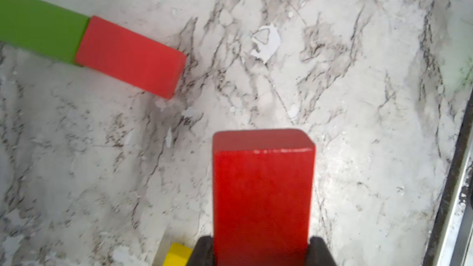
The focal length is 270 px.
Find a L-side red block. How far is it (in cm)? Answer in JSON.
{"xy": [263, 162], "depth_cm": 7.5}
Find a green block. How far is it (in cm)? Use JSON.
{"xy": [18, 19], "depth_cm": 16.8}
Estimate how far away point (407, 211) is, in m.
0.201
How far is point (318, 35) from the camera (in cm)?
20.2
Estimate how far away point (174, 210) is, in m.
0.186
